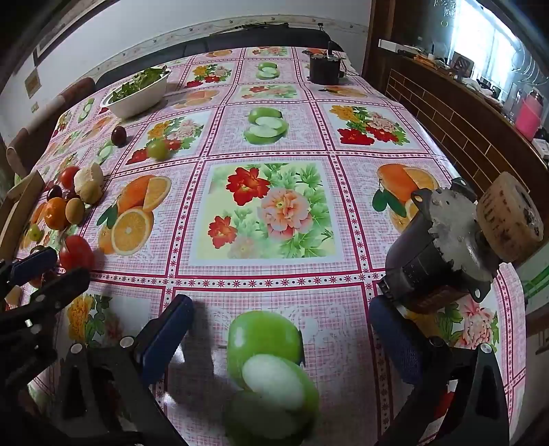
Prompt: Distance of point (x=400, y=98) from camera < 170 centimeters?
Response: yep

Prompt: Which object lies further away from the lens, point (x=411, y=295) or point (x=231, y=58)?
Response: point (x=231, y=58)

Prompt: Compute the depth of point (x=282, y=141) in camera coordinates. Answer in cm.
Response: 19.4 centimeters

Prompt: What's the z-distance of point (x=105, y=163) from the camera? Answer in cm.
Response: 19.5 centimeters

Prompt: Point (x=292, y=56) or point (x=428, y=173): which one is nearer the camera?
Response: point (x=428, y=173)

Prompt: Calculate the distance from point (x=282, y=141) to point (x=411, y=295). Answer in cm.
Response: 17.4 centimeters

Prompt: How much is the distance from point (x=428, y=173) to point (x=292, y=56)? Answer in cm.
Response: 41.9 centimeters

